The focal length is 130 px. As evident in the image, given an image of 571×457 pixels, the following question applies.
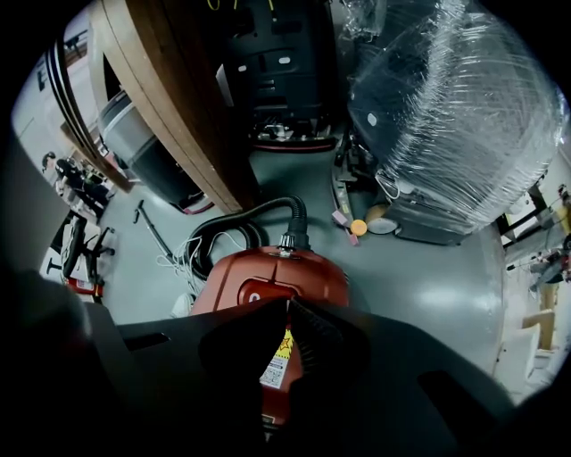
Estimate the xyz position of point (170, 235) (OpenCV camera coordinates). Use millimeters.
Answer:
(-776, 20, 719)

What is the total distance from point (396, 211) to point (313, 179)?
1.567 ft

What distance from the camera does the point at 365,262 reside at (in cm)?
53.6

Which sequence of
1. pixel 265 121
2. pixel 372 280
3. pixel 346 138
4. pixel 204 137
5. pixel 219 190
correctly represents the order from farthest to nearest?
pixel 265 121, pixel 346 138, pixel 372 280, pixel 219 190, pixel 204 137

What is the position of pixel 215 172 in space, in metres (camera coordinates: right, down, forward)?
(-0.219, -0.176, 0.352)

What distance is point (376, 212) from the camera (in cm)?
50.0

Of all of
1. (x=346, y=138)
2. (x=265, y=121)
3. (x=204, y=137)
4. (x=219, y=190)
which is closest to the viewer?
(x=204, y=137)

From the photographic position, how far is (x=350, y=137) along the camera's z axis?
54.4cm

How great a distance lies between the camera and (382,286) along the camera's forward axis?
0.487 meters

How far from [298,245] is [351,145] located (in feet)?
1.919

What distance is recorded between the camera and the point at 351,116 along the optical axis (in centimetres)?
43.5

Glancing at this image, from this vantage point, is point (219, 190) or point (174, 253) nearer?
point (219, 190)

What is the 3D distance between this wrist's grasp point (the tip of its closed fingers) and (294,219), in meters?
0.252

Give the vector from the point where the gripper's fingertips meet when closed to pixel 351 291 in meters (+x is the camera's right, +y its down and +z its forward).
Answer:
(0.260, 0.191, 0.396)

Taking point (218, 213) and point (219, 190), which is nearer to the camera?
point (219, 190)

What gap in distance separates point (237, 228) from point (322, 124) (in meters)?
0.836

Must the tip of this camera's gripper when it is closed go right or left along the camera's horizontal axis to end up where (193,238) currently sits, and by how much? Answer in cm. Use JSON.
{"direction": "left", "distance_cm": 42.2}

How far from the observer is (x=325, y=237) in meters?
0.602

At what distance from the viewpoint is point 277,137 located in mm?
783

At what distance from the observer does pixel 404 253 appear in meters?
0.520

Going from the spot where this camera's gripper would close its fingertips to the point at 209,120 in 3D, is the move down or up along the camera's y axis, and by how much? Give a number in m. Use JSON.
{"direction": "up", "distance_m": 0.334}

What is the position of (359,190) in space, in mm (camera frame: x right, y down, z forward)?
(382, -228, 677)

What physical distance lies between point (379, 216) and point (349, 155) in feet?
1.106

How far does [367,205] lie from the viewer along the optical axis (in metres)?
0.644

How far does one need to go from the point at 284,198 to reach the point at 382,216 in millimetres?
385

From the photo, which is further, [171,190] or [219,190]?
[171,190]

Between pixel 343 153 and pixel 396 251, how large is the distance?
0.549 meters
